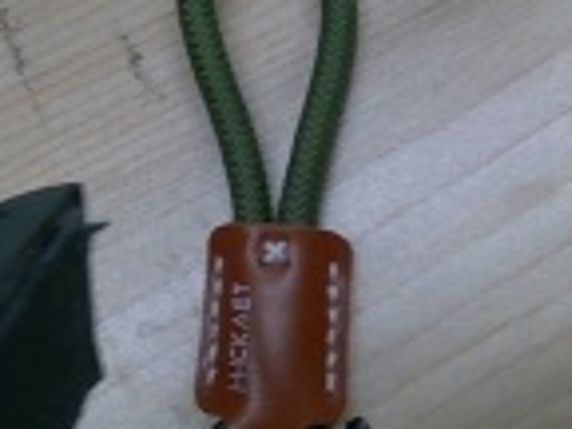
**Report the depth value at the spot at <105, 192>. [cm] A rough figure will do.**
Its depth is about 16 cm.

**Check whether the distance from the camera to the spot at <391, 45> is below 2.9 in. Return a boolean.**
false

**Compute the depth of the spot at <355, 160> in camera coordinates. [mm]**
158 mm, roughly.

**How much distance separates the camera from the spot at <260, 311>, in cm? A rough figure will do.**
The camera is 15 cm from the spot at <260, 311>.

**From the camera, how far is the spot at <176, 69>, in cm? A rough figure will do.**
16 cm, roughly.

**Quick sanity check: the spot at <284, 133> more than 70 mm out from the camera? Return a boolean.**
true

